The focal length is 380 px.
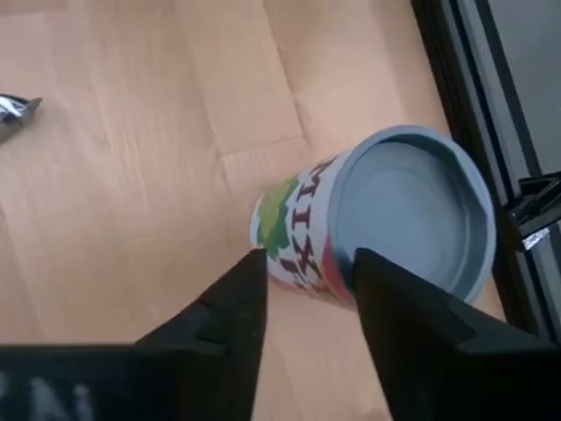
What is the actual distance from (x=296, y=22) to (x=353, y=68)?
0.040m

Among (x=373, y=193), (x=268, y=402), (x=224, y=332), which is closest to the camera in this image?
(x=224, y=332)

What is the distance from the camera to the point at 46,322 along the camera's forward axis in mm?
151

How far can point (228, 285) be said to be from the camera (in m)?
0.080

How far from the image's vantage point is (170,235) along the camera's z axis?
0.171 meters

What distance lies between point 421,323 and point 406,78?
0.627 ft

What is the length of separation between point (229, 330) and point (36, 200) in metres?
0.132

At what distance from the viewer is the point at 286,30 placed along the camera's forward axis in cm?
20.0

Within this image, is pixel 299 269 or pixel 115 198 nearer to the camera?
pixel 299 269

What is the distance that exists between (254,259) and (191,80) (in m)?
0.117

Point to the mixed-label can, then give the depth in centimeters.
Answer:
[382, 222], 11.6 centimeters

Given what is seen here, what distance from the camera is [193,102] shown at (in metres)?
0.180

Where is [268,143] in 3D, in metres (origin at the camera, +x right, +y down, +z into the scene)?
(-0.006, -0.034, 0.191)

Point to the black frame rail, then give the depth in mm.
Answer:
[476, 129], 229 mm

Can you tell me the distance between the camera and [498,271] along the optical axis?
0.781 ft

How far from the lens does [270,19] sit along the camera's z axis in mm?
197

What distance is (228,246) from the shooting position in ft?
0.590

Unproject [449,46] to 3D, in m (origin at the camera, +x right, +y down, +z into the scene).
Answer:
(0.102, -0.099, 0.230)

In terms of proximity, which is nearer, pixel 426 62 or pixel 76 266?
pixel 76 266
